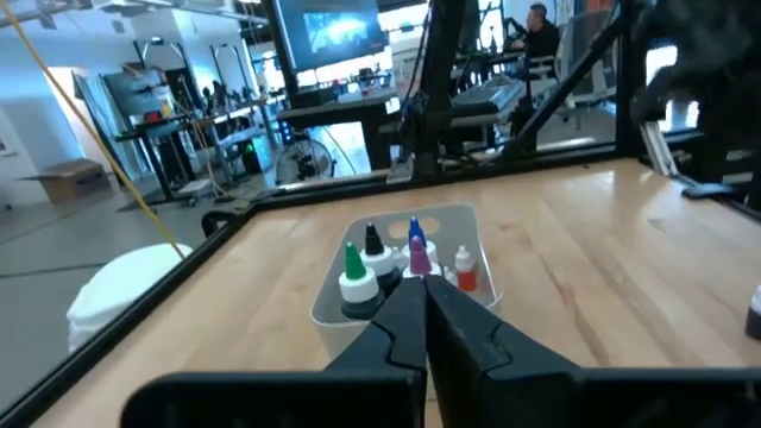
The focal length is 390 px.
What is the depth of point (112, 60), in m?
4.526
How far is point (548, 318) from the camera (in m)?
0.346
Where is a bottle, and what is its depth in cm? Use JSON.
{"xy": [363, 297], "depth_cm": 27.5}
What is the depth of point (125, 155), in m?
4.789
